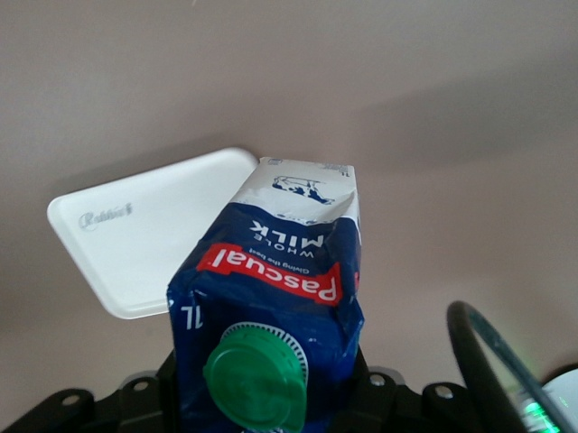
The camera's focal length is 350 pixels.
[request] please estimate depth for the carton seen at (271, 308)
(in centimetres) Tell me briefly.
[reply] Depth: 11.7 cm.
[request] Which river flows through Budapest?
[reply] The Danube flows through Budapest.
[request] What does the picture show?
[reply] A blue and white Pascual milk carton sits between black gripper parts, with a white tray lying on a plain surface behind it.
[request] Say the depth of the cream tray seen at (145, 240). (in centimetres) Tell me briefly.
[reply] 49.6 cm or so.
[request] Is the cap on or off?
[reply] The green cap is on.
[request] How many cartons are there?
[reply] Just one.
